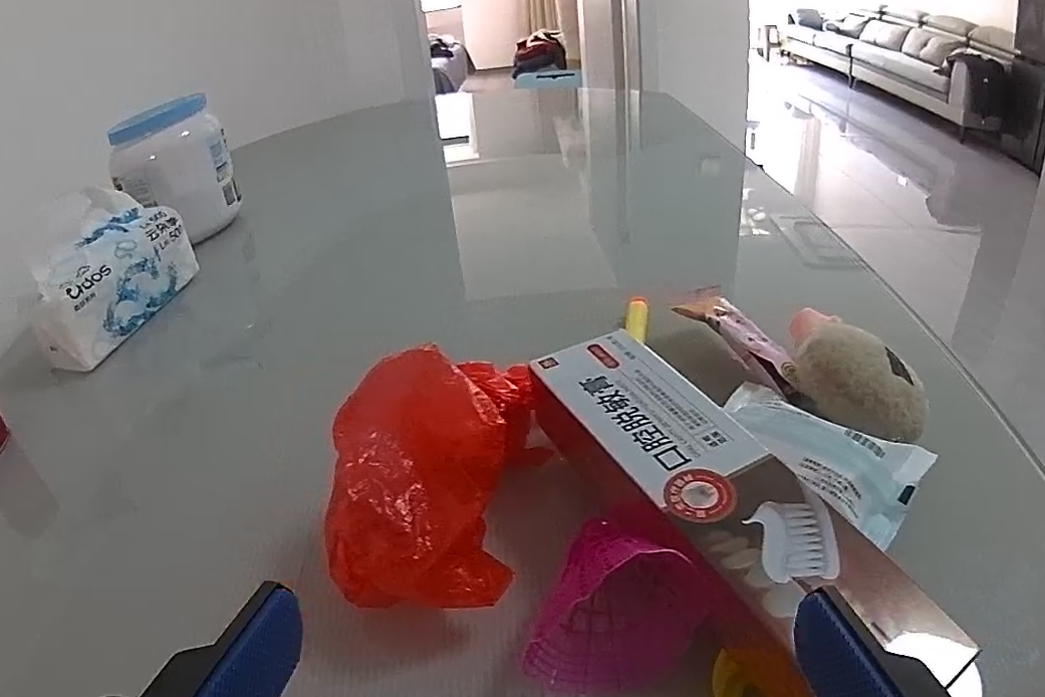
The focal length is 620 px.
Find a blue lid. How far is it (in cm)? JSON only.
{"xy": [160, 118], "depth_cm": 51.0}
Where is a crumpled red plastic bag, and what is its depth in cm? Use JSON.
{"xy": [420, 473], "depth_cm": 21.0}
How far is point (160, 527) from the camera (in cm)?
28.5
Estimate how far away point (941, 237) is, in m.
2.200
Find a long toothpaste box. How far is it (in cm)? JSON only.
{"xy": [691, 478], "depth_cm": 21.5}
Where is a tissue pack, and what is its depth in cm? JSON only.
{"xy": [113, 282], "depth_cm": 41.8}
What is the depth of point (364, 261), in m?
0.505
